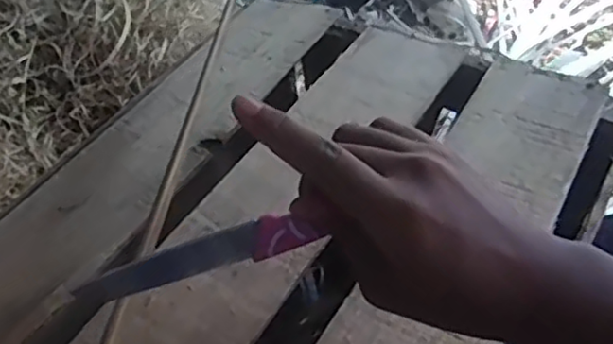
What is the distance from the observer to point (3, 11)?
3.346 feet

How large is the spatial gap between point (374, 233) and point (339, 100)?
9.94 inches

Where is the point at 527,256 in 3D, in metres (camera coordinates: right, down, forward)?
(0.100, 0.038, 0.302)

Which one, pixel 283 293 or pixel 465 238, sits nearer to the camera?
pixel 465 238

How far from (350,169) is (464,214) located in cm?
5.6

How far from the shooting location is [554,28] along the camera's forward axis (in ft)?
4.343

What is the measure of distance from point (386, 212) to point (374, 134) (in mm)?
57

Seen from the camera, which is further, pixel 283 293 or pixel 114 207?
pixel 114 207

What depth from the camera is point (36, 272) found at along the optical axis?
0.429 m

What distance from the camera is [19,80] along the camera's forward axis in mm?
940

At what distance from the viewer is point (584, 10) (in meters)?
1.358

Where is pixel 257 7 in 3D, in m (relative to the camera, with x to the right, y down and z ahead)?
(-0.049, -0.164, 0.626)

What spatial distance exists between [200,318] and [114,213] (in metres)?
0.109

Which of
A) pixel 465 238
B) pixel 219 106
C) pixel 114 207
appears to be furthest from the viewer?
pixel 219 106

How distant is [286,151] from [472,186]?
0.298 feet

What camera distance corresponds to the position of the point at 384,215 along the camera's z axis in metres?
0.282

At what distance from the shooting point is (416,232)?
0.920 ft

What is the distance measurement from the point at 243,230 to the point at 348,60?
281 mm

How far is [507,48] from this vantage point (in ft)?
3.974

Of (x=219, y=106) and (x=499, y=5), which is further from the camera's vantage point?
(x=499, y=5)

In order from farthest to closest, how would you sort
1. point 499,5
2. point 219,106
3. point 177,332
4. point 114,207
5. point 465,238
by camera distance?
point 499,5 > point 219,106 > point 114,207 > point 177,332 > point 465,238

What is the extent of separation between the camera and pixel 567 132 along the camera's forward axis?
1.627ft

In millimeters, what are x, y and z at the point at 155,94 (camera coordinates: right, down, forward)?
(-129, -66, 542)
